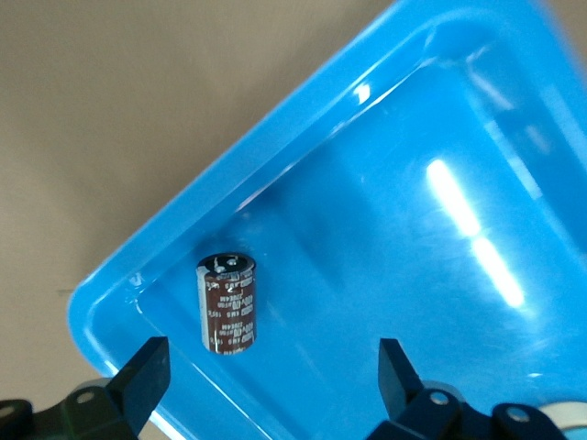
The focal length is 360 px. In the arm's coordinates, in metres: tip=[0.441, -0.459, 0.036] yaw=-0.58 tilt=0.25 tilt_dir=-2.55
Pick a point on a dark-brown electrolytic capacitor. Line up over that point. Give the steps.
Dark-brown electrolytic capacitor: at (227, 303)
Going straight down, the gripper lands at: (285, 310)
Error right in the image ≈ -0.025 m
Error up in the image ≈ 0.020 m
Image right, in the arm's axes = (cos(yaw), sin(yaw)) = (cos(-0.58), sin(-0.58)) = (0.836, -0.548)
Image up, in the arm's axes = (-sin(yaw), cos(yaw)) = (0.548, 0.836)
Move = error right × image right + error up × image up = -0.025 × (0.836, -0.548) + 0.020 × (0.548, 0.836) = (-0.010, 0.030) m
New position = tip + move = (0.441, -0.459) + (-0.010, 0.030) = (0.431, -0.429) m
Length of the move = √((-0.010)² + 0.030²) = 0.032 m
Lined up before moving (within 0.02 m)? 0.032 ≥ 0.02, so no
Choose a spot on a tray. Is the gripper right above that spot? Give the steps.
Tray: at (413, 183)
Going straight down, the gripper lands at: (285, 310)
Error right in the image ≈ 0.065 m
Error up in the image ≈ 0.075 m
Image right, in the arm's axes = (cos(yaw), sin(yaw)) = (cos(-0.58), sin(-0.58)) = (0.836, -0.548)
Image up, in the arm's axes = (-sin(yaw), cos(yaw)) = (0.548, 0.836)
Move = error right × image right + error up × image up = 0.065 × (0.836, -0.548) + 0.075 × (0.548, 0.836) = (0.095, 0.027) m
New position = tip + move = (0.441, -0.459) + (0.095, 0.027) = (0.536, -0.432) m
Length of the move = √(0.095² + 0.027²) = 0.099 m
Lined up (within 0.02 m)? 0.099 ≥ 0.02, so no
